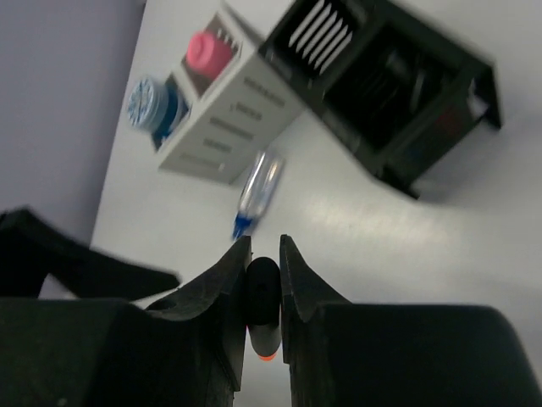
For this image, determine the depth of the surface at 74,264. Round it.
Roughly 9in

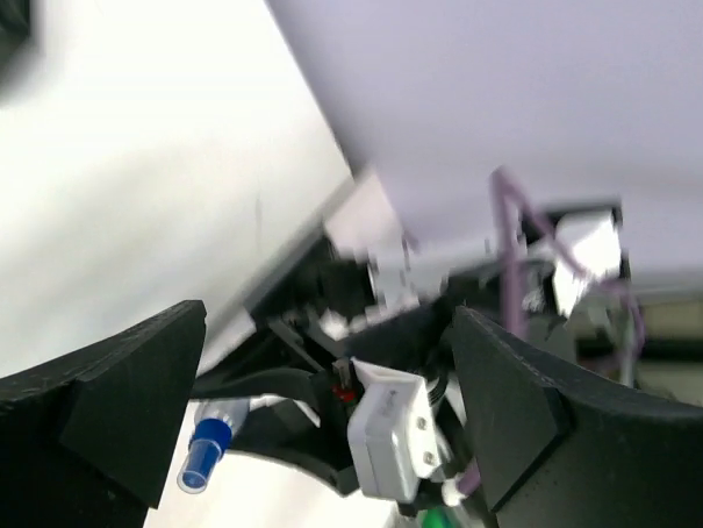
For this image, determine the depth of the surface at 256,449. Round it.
Roughly 11in

